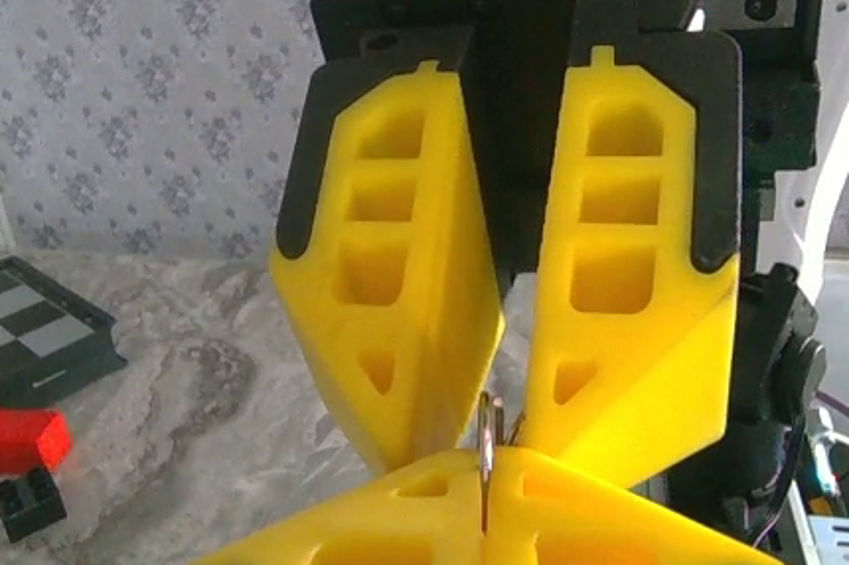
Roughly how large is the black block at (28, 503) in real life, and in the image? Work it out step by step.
Real size ~ 3.3 cm
Edges: (19, 478), (39, 530)
Apparent size = sqrt((39 - 19)**2 + (530 - 478)**2) = 56 px
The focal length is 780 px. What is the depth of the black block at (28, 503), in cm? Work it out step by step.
Distance from the camera = focal length * real size / apparent size = 780 * 3.3 / 56 = 46.0 cm
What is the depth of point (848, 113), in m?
0.404
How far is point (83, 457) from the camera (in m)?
0.513
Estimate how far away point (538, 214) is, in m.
0.163
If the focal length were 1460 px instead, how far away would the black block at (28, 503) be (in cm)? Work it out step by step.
Distance from the camera = focal length * real size / apparent size = 1460 * 3.3 / 56 = 86.0 cm
